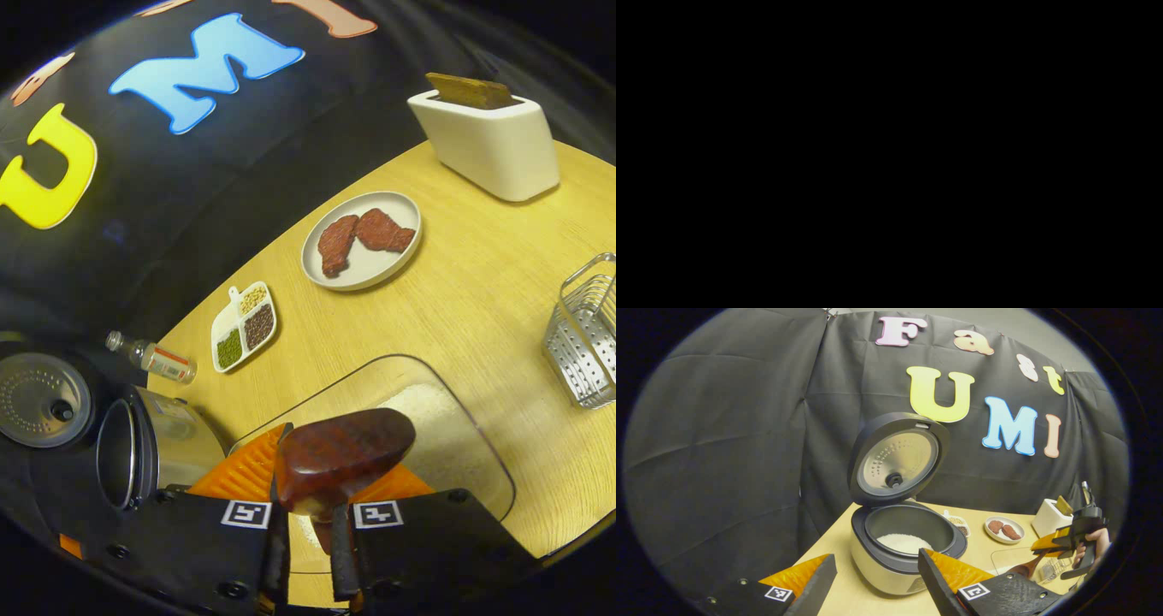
The camera is separated from the rice cooker @ (902, 554) by 27.0 cm.
The range from the camera to pixel (978, 436) is 79.3 cm.
Looking at the plate @ (1003, 530) and pixel (876, 510), the camera sits closer to pixel (876, 510).
A string stretched from the plate @ (1003, 530) to pixel (904, 379) would measure 96.4 cm.
Measured from the camera, the closer of pixel (863, 369) and pixel (840, 556) is pixel (840, 556).
Out of pixel (904, 379) and pixel (910, 575), closest to the camera is pixel (910, 575).
